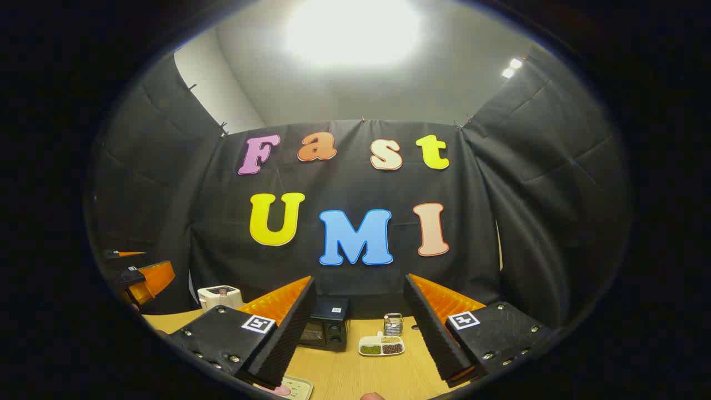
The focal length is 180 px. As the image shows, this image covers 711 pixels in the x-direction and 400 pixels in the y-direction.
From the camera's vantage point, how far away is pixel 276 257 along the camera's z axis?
76.1 centimetres

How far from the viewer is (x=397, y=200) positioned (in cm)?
83.7

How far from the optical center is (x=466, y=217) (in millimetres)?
801

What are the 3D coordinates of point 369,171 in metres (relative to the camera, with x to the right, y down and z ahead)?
(0.062, -0.182, 0.886)

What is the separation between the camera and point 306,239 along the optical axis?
2.572ft

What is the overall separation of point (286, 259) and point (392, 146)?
2.844 ft

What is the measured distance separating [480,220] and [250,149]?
4.715 ft

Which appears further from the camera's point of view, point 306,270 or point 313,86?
point 313,86

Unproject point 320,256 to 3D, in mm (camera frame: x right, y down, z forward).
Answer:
(-168, 269, 760)

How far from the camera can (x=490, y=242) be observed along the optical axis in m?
0.741

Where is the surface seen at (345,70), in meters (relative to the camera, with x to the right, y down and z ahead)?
(-0.146, -1.791, 1.549)

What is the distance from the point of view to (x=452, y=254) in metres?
0.752

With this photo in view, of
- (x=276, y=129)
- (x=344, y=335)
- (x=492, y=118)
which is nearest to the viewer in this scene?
(x=344, y=335)

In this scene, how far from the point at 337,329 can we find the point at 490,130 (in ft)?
4.247

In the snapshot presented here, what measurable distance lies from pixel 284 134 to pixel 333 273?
96.4 cm

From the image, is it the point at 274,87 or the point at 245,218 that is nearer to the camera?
the point at 245,218

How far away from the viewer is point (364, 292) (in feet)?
2.310

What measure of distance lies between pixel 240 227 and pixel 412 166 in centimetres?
99.9

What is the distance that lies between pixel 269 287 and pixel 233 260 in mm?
272

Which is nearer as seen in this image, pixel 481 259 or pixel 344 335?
pixel 344 335

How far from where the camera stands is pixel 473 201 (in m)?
0.815

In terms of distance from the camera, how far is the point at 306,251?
30.21 inches

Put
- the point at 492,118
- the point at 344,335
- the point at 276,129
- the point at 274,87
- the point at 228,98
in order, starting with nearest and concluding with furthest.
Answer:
the point at 344,335 → the point at 492,118 → the point at 276,129 → the point at 228,98 → the point at 274,87
